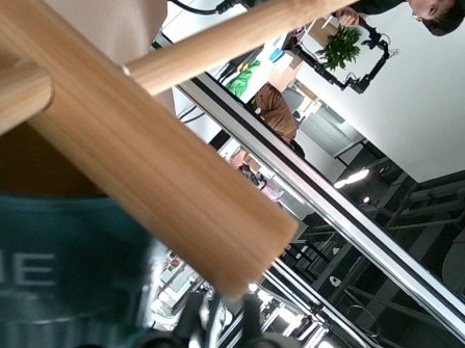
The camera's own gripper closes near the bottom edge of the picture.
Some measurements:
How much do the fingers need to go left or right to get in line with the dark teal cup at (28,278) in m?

The sideways correction needed to align the end effector with the dark teal cup at (28,278) is 0.046 m to the left.

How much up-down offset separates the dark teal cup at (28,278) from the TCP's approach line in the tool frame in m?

For the arm to point straight at the dark teal cup at (28,278), its up/down shift in the gripper's own frame is 0.042 m up.

